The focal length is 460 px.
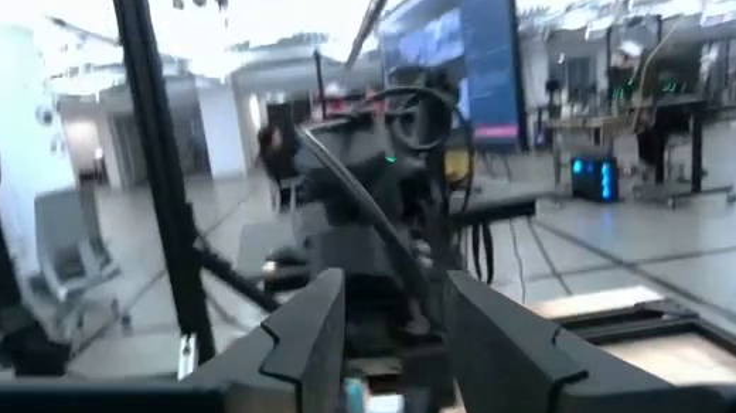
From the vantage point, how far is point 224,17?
14.152ft

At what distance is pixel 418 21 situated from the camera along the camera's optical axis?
1179 mm

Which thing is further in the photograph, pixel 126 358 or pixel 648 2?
pixel 648 2

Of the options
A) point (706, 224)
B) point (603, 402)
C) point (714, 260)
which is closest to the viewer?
point (603, 402)

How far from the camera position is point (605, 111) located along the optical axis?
4694 millimetres

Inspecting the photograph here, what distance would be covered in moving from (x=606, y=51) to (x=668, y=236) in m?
2.419

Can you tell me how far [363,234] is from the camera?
0.841 ft

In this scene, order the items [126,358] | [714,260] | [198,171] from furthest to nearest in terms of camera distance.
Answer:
[198,171] → [714,260] → [126,358]

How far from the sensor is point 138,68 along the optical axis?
1.844ft

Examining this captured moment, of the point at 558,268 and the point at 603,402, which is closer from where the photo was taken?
the point at 603,402

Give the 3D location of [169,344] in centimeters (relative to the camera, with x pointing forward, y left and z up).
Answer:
(269.1, 118.7, -82.3)

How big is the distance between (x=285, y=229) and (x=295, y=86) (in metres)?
3.541

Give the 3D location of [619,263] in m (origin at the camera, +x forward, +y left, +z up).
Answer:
(3.197, -1.719, -0.393)

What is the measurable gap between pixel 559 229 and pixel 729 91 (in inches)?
116.57

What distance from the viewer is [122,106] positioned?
4.562 metres

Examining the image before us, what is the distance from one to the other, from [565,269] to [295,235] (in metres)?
2.519

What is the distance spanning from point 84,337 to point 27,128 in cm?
173.5

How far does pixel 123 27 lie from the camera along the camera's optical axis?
0.551 m

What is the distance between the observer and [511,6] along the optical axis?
85.6cm

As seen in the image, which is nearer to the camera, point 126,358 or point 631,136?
point 126,358

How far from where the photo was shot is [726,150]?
5.586 m

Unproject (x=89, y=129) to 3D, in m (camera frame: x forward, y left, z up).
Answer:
(4.449, 2.758, 0.764)

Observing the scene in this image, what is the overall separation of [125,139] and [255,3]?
1.915 metres
